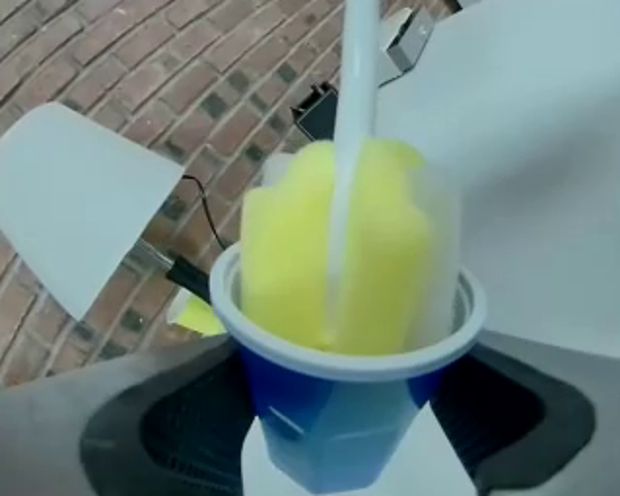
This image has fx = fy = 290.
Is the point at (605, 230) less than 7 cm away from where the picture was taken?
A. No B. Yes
A
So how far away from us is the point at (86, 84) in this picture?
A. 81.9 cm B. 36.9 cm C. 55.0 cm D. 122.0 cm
B
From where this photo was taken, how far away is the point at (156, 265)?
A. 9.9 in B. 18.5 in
B
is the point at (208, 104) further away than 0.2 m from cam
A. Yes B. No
A
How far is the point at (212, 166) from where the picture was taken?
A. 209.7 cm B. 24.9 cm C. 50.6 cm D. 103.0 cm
C
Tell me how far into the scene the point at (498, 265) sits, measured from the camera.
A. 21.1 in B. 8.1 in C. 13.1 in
B
